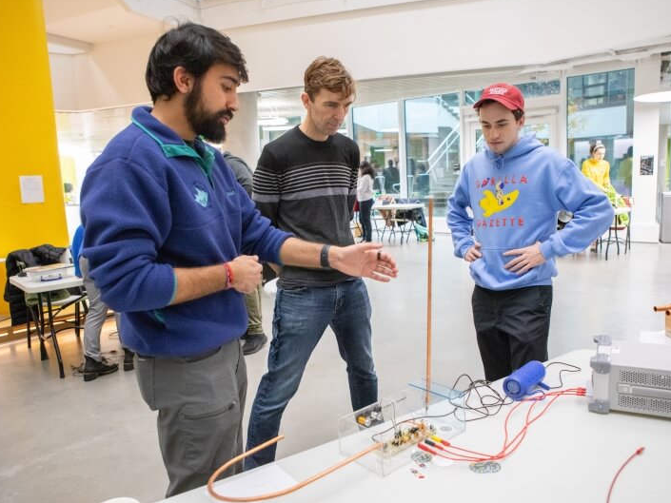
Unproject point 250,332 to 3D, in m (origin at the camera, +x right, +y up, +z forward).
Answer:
(-0.71, -0.67, 4.11)

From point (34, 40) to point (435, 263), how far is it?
5.73 m

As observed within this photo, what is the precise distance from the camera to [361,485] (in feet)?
3.30

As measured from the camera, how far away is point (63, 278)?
3.81 metres

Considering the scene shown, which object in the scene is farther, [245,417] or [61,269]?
[61,269]

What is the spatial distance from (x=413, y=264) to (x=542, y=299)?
18.6 ft

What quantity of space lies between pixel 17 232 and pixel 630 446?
222 inches

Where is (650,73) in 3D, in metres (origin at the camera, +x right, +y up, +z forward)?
(5.08, 2.87, 7.83)

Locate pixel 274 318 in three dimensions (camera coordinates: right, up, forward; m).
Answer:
(-0.24, -0.26, 1.94)

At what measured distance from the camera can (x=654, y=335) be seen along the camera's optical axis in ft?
6.34

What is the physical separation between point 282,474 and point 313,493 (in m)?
0.08

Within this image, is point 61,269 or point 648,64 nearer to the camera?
point 61,269

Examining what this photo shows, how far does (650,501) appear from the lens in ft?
3.02

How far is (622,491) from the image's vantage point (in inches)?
37.6

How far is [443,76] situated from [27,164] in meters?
6.01

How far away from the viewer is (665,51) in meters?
7.27

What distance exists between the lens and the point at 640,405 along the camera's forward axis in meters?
1.22

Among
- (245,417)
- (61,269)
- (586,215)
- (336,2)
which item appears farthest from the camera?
(336,2)

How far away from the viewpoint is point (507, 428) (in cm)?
121

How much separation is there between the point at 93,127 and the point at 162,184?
12014 mm

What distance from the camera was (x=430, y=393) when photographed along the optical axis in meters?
1.34

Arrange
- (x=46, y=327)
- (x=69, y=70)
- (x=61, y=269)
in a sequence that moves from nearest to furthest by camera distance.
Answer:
(x=61, y=269)
(x=46, y=327)
(x=69, y=70)

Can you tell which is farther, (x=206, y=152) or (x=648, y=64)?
(x=648, y=64)
